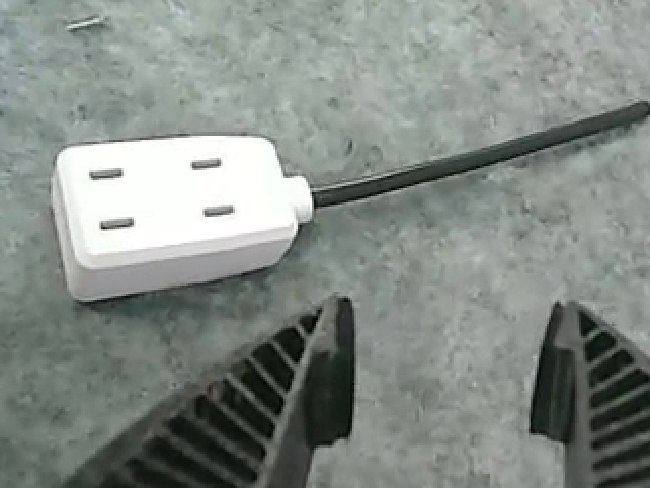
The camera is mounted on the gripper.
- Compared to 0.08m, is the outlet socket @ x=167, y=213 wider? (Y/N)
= N
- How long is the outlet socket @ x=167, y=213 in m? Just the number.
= 0.058
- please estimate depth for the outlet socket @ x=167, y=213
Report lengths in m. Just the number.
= 0.199
